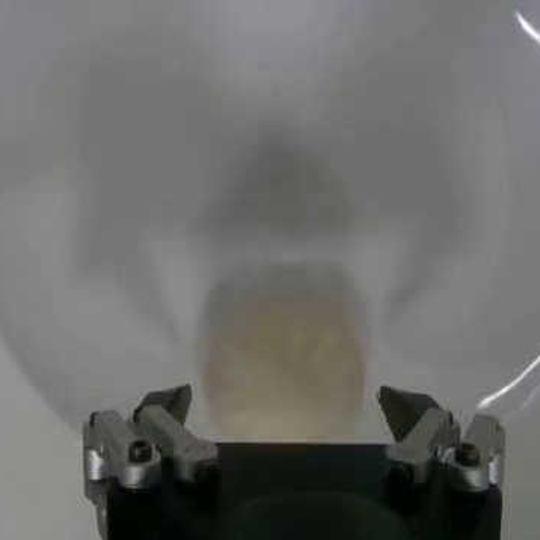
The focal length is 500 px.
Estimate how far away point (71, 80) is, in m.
0.230
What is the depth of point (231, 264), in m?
0.257
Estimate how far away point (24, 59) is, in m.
0.221
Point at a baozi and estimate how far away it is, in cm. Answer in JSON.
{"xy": [281, 355], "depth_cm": 26.6}
